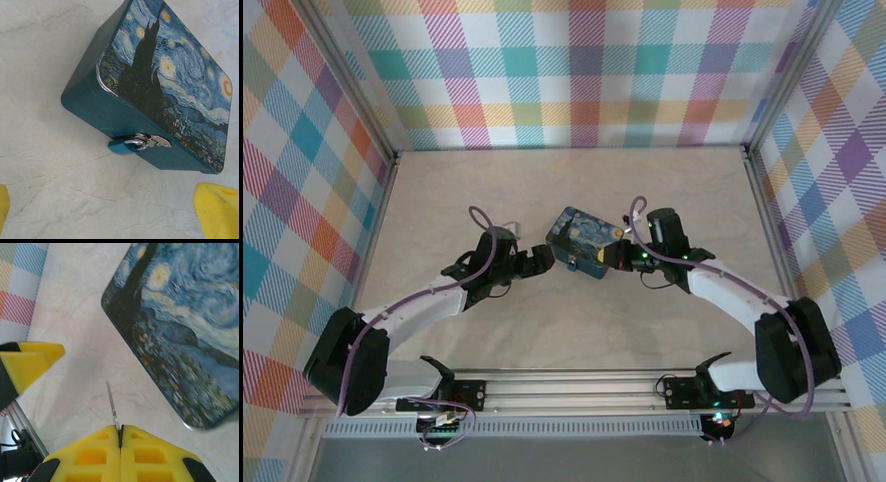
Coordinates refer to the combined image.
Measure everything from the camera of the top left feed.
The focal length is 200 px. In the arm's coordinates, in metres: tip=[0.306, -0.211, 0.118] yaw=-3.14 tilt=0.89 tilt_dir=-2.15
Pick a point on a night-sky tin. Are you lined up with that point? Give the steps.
Night-sky tin: pixel (169, 84)
Where the gripper would land if lowered straight down: (37, 183)
Offset right in the image ~ 0.088 m
Offset up in the image ~ 0.086 m
Image right, in the arm's axes = (cos(yaw), sin(yaw)) = (cos(-3.14), sin(-3.14)) = (-1.000, -0.002)
Image up, in the arm's axes = (-sin(yaw), cos(yaw)) = (0.002, -1.000)
Move = offset right * image right + offset up * image up = 0.088 * (-1.000, -0.002) + 0.086 * (0.002, -1.000) = (-0.088, -0.086) m
New position = tip + move = (0.306, -0.211) + (-0.088, -0.086) = (0.218, -0.297) m
Distance to move = sqrt((-0.088)**2 + (-0.086)**2) = 0.123 m
Lined up (within 0.02 m)? 0.123 >= 0.02, so no
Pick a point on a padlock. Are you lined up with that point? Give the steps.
Padlock: pixel (129, 144)
Where the gripper would land if lowered straight down: (37, 183)
Offset right in the image ~ 0.082 m
Offset up in the image ~ 0.036 m
Image right, in the arm's axes = (cos(yaw), sin(yaw)) = (cos(-3.14), sin(-3.14)) = (-1.000, -0.002)
Image up, in the arm's axes = (-sin(yaw), cos(yaw)) = (0.002, -1.000)
Move = offset right * image right + offset up * image up = 0.082 * (-1.000, -0.002) + 0.036 * (0.002, -1.000) = (-0.082, -0.036) m
New position = tip + move = (0.306, -0.211) + (-0.082, -0.036) = (0.224, -0.247) m
Distance to move = sqrt((-0.082)**2 + (-0.036)**2) = 0.090 m
Lined up (within 0.02 m)? 0.090 >= 0.02, so no
